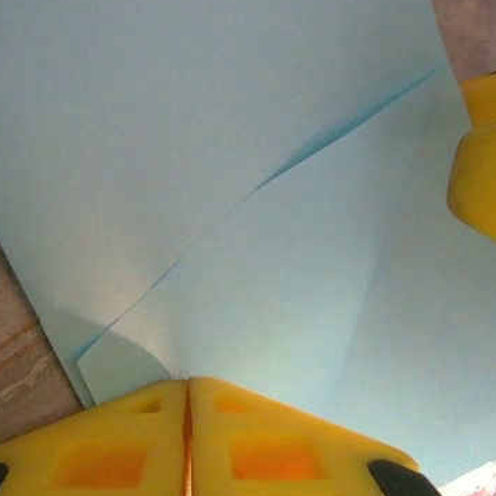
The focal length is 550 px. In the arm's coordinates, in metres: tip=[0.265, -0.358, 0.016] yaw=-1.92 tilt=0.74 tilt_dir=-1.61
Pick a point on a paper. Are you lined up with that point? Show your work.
Paper: pixel (133, 46)
Where the gripper would land if lowered straight down: (183, 407)
Offset right in the image ≈ -0.010 m
Offset up in the image ≈ 0.059 m
Image right, in the arm's axes = (cos(yaw), sin(yaw)) = (cos(-1.92), sin(-1.92)) = (-0.342, -0.940)
Image up, in the arm's axes = (-sin(yaw), cos(yaw)) = (0.940, -0.342)
Move = offset right × image right + offset up × image up = -0.010 × (-0.342, -0.940) + 0.059 × (0.940, -0.342) = (0.059, -0.011) m
Goal = tip + move = (0.265, -0.358) + (0.059, -0.011) = (0.324, -0.369) m
Length of the move = √(0.059² + (-0.011)²) = 0.060 m
Lined up (within 0.02 m)? 0.060 ≥ 0.02, so no
